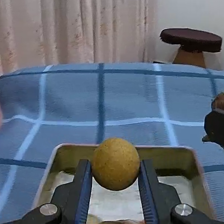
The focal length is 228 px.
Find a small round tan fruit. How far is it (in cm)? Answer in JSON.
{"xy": [116, 168], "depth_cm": 10.7}
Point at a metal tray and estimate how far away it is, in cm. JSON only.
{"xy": [196, 171], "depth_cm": 21.2}
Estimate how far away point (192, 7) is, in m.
2.239
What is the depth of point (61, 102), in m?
0.378
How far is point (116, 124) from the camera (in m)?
0.350
